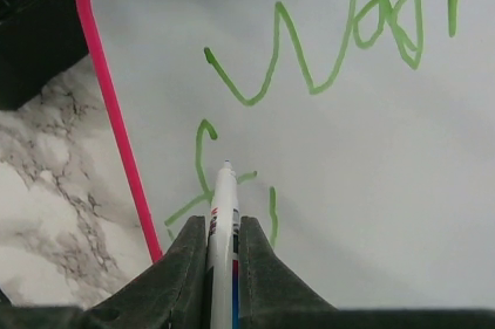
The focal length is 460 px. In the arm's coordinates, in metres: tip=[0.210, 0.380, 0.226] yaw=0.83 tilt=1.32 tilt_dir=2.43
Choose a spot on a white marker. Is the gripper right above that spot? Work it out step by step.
White marker: pixel (225, 216)
Going straight down, the gripper lands at: (227, 229)
Error right in the image ≈ 0.001 m
Error up in the image ≈ 0.002 m
Image right, in the arm's axes = (cos(yaw), sin(yaw)) = (cos(0.83), sin(0.83)) = (0.675, 0.738)
Image up, in the arm's axes = (-sin(yaw), cos(yaw)) = (-0.738, 0.675)
Move = error right × image right + error up × image up = 0.001 × (0.675, 0.738) + 0.002 × (-0.738, 0.675) = (-0.001, 0.002) m
Target = tip + move = (0.210, 0.380) + (-0.001, 0.002) = (0.209, 0.382) m
Distance to move = √((-0.001)² + 0.002²) = 0.002 m
Lined up (within 0.02 m)? 0.002 < 0.02, so yes
